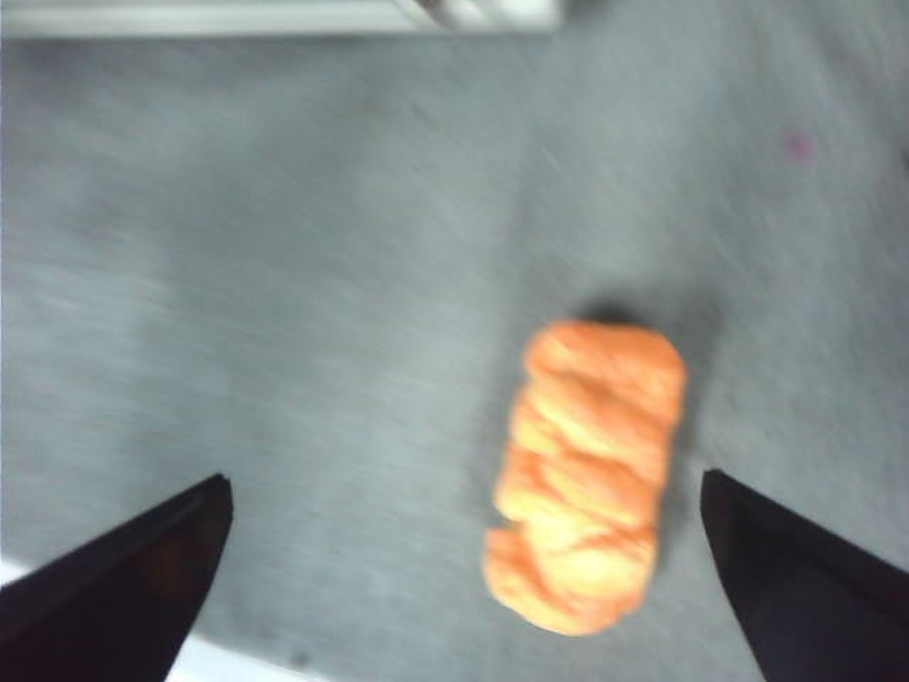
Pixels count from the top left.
Prompt: Longest side of the bread — how long (inches)? Number only.
Response: 4.2

Prompt: Does the bread measure less than 3 inches from side to side? Answer yes or no.
Response: Yes.

